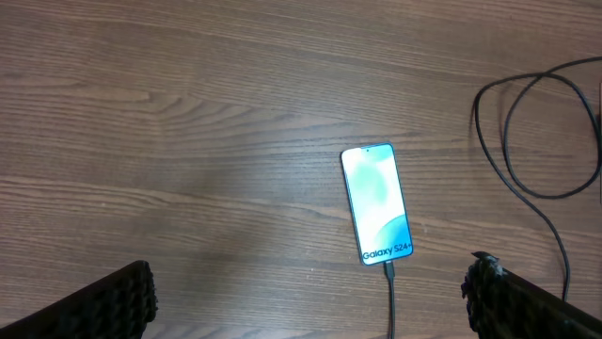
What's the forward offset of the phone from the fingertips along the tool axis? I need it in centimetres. approx. 27 centimetres
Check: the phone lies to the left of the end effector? no
